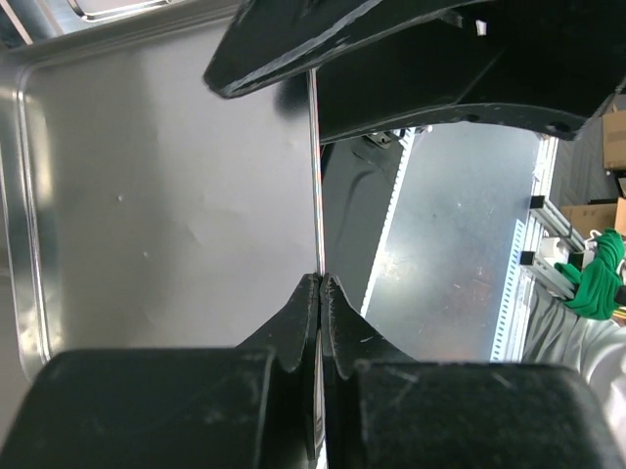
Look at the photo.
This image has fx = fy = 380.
line length the point at [104, 242] to the steel tray seen at [147, 186] (cm) = 3.7
camera range to the steel tray seen at [147, 186] (cm) = 17.1
the point at [304, 340] distance to camera (cm) = 8.5
further back: the point at [22, 275] or the point at [428, 219] = point at [428, 219]
spatial distance the point at [22, 275] to the point at [358, 249] (cm) = 35.7
the point at [104, 242] range from camera (cm) = 18.1
